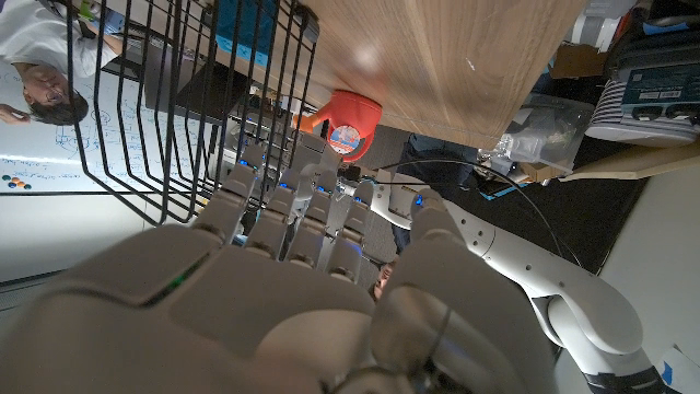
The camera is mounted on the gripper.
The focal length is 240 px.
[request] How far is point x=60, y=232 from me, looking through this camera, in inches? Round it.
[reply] approx. 67 inches
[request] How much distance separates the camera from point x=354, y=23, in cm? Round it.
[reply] approx. 26 centimetres
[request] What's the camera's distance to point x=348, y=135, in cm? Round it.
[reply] approx. 55 centimetres
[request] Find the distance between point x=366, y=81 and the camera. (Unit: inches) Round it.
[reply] approx. 17 inches
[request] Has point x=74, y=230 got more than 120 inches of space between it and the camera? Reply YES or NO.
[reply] NO
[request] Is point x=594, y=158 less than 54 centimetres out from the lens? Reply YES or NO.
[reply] NO
